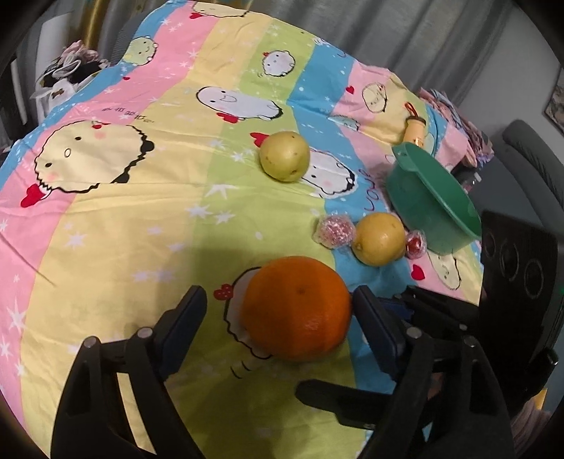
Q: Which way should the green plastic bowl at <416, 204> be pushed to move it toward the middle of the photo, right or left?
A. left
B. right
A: A.
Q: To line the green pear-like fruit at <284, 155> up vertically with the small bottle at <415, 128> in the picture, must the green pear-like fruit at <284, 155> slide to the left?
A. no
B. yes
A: A.
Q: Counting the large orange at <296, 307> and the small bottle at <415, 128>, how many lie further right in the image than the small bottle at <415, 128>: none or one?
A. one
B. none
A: B.
